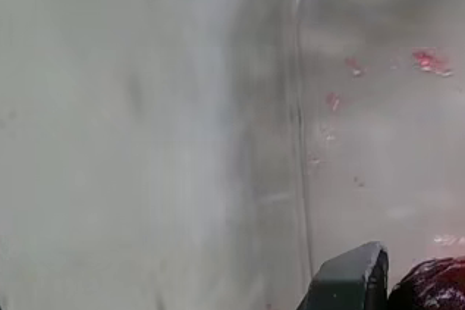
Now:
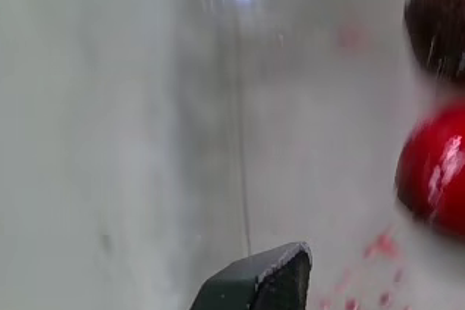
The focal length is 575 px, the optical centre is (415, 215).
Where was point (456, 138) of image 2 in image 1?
moved
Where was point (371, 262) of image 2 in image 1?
hidden
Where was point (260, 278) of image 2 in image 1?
on the gripper
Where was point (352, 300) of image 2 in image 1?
out of view
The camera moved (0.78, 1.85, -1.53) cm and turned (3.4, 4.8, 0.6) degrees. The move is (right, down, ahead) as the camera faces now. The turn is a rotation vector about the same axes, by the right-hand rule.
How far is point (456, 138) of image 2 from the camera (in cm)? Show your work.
Match in image 1: it moved, so can't triangulate
Depth by eye ≈ 12.8 cm
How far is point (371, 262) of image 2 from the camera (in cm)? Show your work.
Match in image 1: hidden, so can't triangulate
Depth by eye ≈ 14.7 cm
